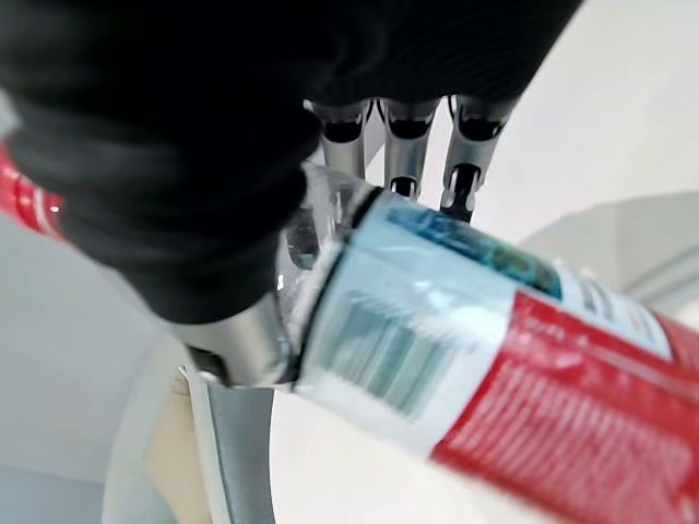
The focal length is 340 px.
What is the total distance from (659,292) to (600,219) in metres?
0.049

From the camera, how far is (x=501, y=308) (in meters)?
0.076

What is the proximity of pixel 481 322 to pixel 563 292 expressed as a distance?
0.083ft

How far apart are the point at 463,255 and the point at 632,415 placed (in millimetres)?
45

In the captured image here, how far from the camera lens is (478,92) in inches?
2.78

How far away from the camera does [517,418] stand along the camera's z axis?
7.0 cm

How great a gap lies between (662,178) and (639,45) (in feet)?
0.338

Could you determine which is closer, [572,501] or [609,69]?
[572,501]

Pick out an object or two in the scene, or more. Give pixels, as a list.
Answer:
- label (513, 349)

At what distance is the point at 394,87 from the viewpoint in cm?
6.7

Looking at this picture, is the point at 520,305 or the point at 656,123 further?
the point at 656,123

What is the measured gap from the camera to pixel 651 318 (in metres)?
0.080

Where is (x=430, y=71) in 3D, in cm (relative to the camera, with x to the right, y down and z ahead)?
(1.7, -3.7, 6.1)

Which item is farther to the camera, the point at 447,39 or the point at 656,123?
the point at 656,123

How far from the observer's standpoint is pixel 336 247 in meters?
0.084

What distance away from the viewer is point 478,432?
0.071 meters

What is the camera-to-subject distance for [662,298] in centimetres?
15.7

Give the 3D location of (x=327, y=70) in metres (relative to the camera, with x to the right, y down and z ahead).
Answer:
(-0.001, -0.031, 0.051)
